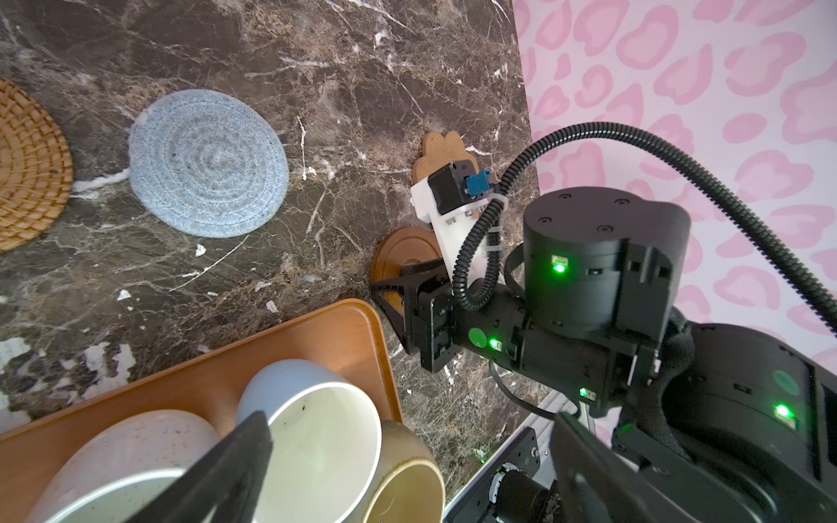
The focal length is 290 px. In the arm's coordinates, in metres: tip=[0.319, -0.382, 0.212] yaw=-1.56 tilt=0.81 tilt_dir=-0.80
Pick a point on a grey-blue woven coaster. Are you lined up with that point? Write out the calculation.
Grey-blue woven coaster: at (209, 162)
Spot straight below the gripper: (263, 338)
Error right in the picture: about -0.043 m
Error up in the picture: about 0.130 m
Picture right, in the arm's axes = (cos(yaw), sin(yaw)) = (cos(-1.56), sin(-1.56)) = (0.011, -1.000)
Picture up, in the arm's axes = (-sin(yaw), cos(yaw)) = (1.000, 0.011)
Move = error right * picture right + error up * picture up = -0.043 * (0.011, -1.000) + 0.130 * (1.000, 0.011) = (0.130, 0.044) m
New position = tip + move = (0.319, -0.382) + (0.130, 0.044) = (0.449, -0.338) m
Length of the move = sqrt(0.130^2 + 0.044^2) = 0.137 m
Lined up (within 0.02 m)? 0.137 >= 0.02, so no
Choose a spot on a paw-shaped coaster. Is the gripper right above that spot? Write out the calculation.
Paw-shaped coaster: at (437, 149)
Spot straight below the gripper: (263, 338)
Error right in the picture: about 0.191 m
Error up in the picture: about 0.198 m
Picture right, in the arm's axes = (cos(yaw), sin(yaw)) = (cos(-1.56), sin(-1.56)) = (0.011, -1.000)
Picture up, in the arm's axes = (-sin(yaw), cos(yaw)) = (1.000, 0.011)
Move = error right * picture right + error up * picture up = 0.191 * (0.011, -1.000) + 0.198 * (1.000, 0.011) = (0.200, -0.189) m
New position = tip + move = (0.319, -0.382) + (0.200, -0.189) = (0.519, -0.571) m
Length of the move = sqrt(0.200^2 + (-0.189)^2) = 0.275 m
Lined up (within 0.02 m)? 0.275 >= 0.02, so no
